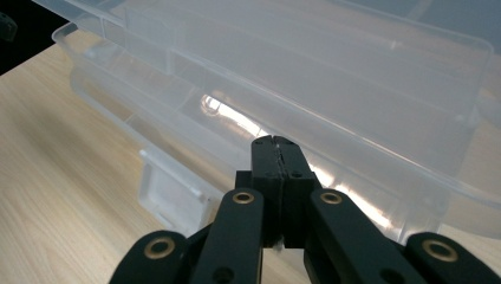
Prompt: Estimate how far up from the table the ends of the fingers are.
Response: The tips are 16.2 cm up.

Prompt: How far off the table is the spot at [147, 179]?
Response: It's 7.3 cm up.

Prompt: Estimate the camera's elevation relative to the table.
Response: The camera is at 26.1 cm.

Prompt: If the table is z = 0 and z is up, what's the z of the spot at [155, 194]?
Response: It's 6.4 cm up.

